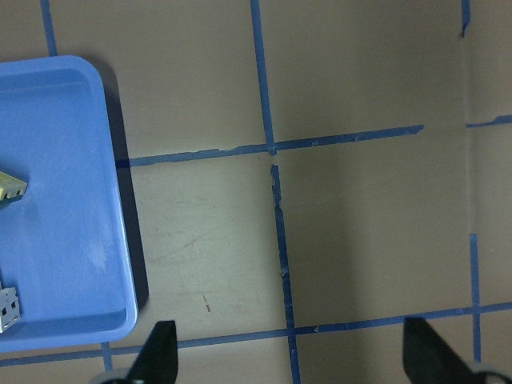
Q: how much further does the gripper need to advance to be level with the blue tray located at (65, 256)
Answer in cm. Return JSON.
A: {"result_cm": 29.1}
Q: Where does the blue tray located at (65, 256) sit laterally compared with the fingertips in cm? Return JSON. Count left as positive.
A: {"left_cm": 25.3}
